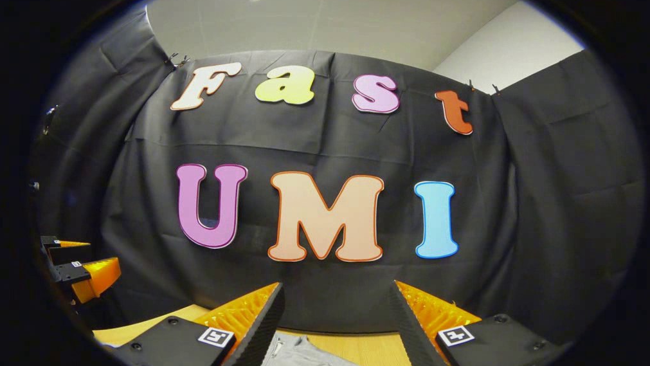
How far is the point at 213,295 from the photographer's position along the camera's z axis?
0.54 meters

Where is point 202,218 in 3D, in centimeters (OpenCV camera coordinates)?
(-38.0, 11.5, 54.7)

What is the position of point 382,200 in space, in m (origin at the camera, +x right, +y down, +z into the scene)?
(0.160, 0.054, 0.560)

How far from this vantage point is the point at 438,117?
621mm

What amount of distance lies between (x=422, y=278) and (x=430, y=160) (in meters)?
0.42

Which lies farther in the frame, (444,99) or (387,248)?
(444,99)

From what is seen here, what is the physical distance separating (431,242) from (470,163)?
35.2 centimetres

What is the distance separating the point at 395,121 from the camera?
0.61 meters

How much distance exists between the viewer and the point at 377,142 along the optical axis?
59.2cm

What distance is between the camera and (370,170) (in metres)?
0.57

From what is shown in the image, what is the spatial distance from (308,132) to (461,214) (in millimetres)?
566

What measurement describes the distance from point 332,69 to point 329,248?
668mm

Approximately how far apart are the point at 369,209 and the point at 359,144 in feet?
0.70

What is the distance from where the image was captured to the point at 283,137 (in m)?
0.58

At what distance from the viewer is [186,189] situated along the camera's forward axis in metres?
0.55

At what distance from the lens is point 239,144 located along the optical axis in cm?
56.9

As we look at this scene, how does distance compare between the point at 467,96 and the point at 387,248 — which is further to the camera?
the point at 467,96

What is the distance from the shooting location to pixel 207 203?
1.825ft

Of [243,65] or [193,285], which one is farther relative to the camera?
[243,65]

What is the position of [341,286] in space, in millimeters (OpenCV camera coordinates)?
(43, 329, 513)

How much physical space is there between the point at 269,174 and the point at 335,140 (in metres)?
0.22
